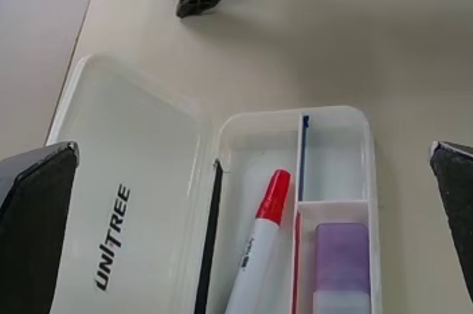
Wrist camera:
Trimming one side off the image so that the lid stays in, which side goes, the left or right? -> Right.
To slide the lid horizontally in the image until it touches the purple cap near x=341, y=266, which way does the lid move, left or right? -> Right.
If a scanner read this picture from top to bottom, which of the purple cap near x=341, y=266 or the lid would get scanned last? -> The purple cap.
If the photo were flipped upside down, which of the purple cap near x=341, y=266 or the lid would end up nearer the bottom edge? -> The lid.
